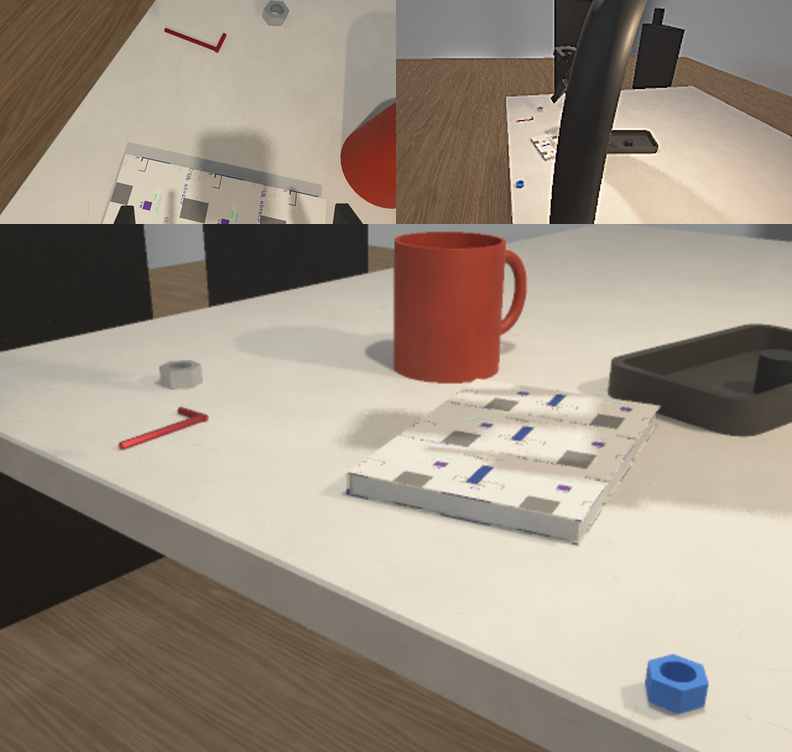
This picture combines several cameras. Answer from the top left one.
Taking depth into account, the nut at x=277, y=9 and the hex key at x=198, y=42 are 10cm apart.
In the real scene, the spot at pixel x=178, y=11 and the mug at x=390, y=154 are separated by 27cm, point to point.
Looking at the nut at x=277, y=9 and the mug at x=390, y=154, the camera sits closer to the mug.
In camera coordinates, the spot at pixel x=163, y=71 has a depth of 34cm.
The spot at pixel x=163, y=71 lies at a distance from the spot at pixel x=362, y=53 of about 23cm.
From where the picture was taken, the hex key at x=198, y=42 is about 35cm away.
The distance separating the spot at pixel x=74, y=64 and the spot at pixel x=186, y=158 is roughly 116cm.
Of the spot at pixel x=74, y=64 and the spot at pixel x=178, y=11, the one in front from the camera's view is the spot at pixel x=178, y=11.
